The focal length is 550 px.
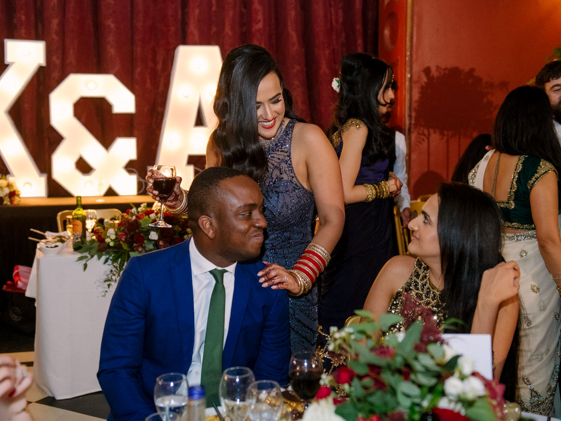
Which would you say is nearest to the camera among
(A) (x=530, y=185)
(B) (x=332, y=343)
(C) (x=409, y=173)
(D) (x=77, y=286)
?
(B) (x=332, y=343)

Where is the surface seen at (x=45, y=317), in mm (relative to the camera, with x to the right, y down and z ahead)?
(-1368, 621, 3195)

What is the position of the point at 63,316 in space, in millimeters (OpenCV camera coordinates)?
(-1270, 619, 3213)

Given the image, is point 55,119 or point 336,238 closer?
point 336,238

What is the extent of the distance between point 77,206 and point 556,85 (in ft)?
11.1

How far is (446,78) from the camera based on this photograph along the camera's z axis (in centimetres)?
526

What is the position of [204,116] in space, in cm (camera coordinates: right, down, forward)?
(-88, -109, 634)

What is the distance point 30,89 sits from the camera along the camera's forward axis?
5.88 meters

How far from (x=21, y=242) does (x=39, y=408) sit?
2.19 meters

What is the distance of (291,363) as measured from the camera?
1.28 m

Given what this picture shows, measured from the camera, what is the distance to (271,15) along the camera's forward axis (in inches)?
245

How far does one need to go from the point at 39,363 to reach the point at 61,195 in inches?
121

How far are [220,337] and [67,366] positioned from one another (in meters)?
1.95

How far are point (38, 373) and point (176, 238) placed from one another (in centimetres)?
119

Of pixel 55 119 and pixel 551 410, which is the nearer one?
pixel 551 410

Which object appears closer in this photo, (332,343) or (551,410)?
(332,343)

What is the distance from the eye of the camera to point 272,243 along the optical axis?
2186 millimetres

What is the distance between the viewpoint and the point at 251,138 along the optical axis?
2055 millimetres

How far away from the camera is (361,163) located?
3.02m

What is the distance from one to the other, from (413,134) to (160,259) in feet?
13.5

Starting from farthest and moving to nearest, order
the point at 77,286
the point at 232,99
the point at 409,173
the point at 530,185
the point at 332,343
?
the point at 409,173 > the point at 77,286 > the point at 530,185 > the point at 232,99 > the point at 332,343

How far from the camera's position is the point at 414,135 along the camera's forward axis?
17.6 feet

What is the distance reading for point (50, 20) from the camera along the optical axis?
5.82m
